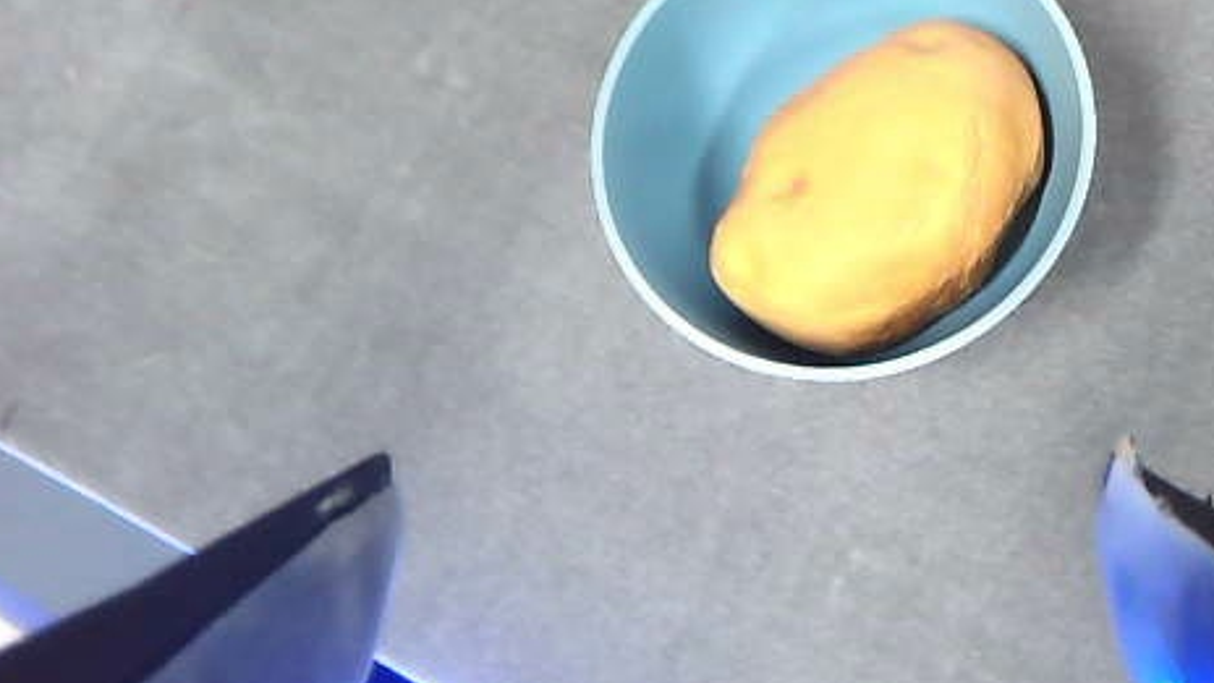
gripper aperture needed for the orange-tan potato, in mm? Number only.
64
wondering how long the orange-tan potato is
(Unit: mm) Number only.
91
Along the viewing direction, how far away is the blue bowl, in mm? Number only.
312
